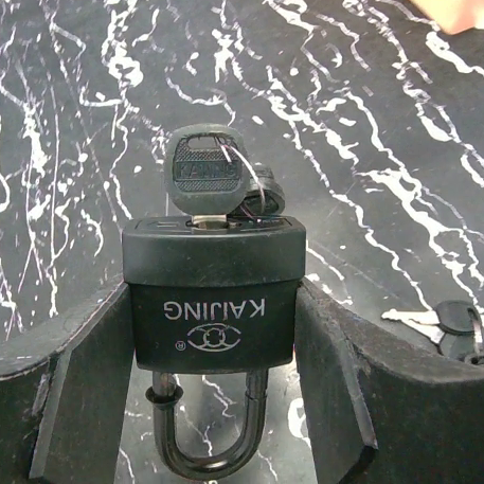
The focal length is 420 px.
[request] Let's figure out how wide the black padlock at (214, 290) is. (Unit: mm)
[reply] 51 mm
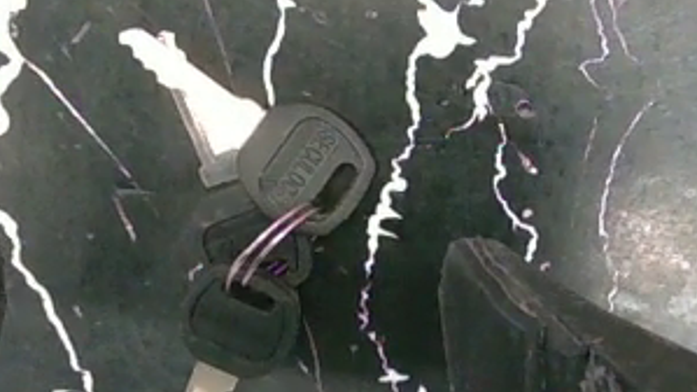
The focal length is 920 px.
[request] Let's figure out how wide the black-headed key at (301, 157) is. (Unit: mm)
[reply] 24 mm
